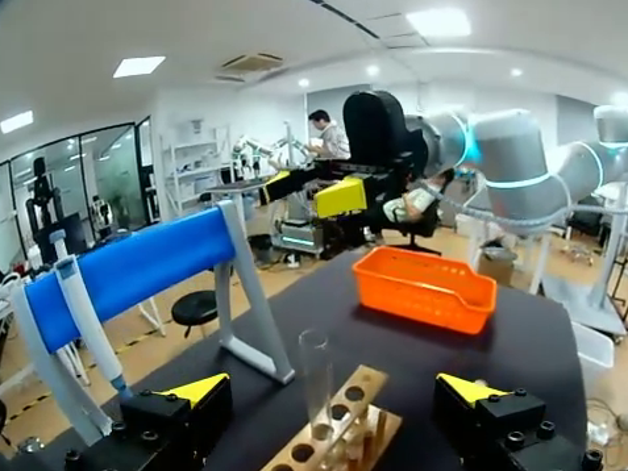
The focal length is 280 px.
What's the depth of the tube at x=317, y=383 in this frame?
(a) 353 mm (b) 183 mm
b
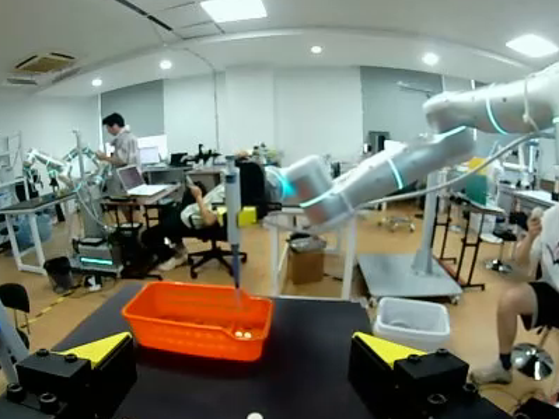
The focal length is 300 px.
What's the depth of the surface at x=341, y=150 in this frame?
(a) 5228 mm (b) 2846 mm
a
